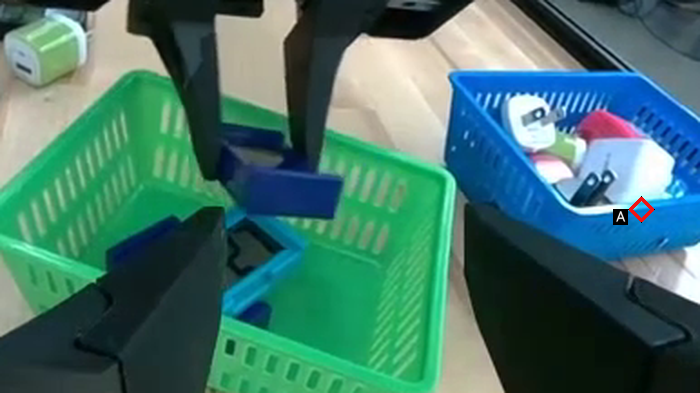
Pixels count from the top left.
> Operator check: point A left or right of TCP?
Right.
